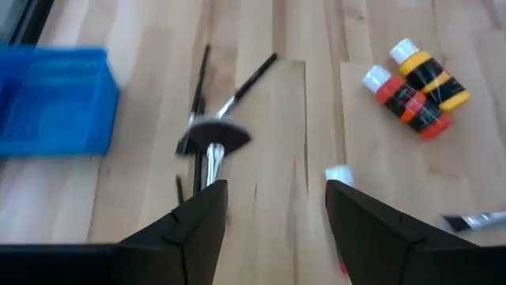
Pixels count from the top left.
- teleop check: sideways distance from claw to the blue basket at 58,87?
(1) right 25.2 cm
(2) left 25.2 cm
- (2)
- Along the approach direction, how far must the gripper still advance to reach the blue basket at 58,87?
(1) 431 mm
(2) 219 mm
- (2)
